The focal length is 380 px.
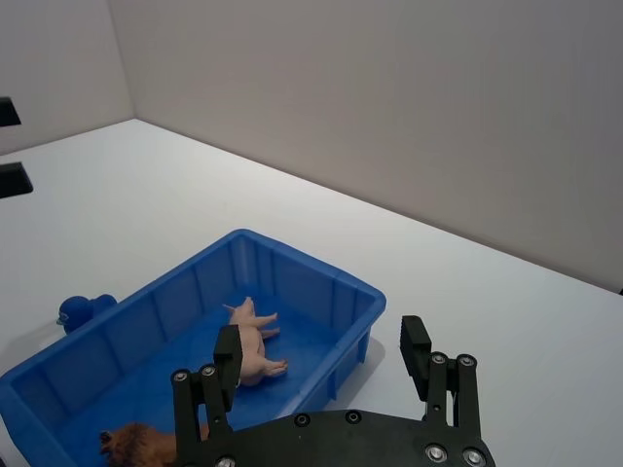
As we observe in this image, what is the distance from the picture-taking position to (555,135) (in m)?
0.408

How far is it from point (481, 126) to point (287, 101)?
11.83 inches

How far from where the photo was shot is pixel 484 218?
0.500 metres

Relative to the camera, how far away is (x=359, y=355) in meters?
0.348

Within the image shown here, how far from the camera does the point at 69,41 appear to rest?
74.5 centimetres

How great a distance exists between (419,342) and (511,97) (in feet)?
1.211

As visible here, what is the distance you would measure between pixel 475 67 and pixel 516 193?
15.5 cm

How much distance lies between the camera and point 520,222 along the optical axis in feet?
1.553

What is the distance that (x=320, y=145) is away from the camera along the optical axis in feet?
2.009

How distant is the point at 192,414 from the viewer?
13.4 cm

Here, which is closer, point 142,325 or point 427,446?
point 427,446

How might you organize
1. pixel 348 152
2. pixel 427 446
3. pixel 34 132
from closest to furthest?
1. pixel 427 446
2. pixel 348 152
3. pixel 34 132

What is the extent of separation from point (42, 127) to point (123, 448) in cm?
75.5

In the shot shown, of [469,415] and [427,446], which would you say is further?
[469,415]

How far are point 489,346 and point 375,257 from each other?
167mm

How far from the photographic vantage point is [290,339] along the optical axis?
1.224 ft

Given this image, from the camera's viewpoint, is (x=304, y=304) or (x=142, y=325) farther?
(x=304, y=304)

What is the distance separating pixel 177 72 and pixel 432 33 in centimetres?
51.1

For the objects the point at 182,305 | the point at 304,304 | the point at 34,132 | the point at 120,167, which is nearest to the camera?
the point at 182,305

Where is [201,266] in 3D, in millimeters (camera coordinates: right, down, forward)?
(-105, 31, 369)

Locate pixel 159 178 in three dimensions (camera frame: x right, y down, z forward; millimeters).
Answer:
(-258, -95, 654)

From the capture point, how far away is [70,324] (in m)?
0.357

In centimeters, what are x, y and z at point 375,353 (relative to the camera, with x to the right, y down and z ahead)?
(6.2, 11.4, 36.4)
